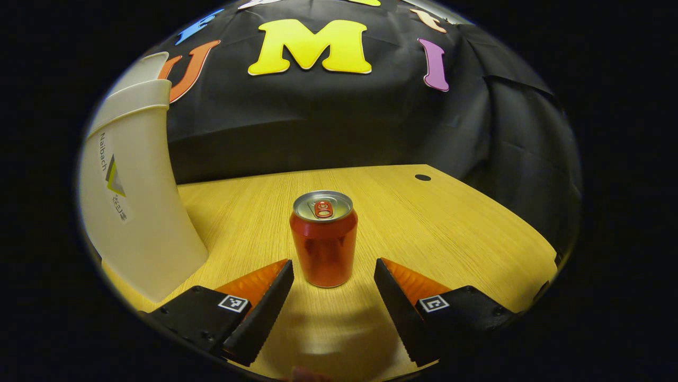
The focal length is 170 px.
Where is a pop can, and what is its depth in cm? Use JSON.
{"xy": [323, 239], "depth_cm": 12.5}
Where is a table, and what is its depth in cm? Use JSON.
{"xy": [450, 228], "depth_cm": 24.5}
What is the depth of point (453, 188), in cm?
39.2
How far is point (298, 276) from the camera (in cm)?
17.5
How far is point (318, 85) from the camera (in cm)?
35.6
